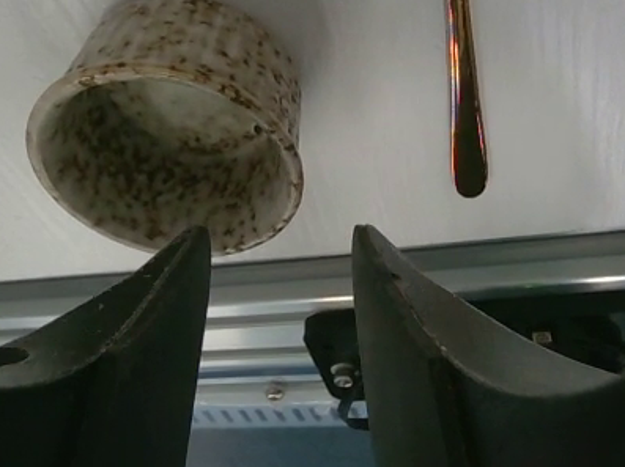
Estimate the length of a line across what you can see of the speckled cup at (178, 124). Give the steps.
Physical size ≈ 6.7 cm
Edge pixels: (27, 124), (299, 124)
Size in pixels = 299 − 27 = 272 px
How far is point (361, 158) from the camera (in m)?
0.207
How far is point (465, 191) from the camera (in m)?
0.210
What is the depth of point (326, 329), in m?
0.277
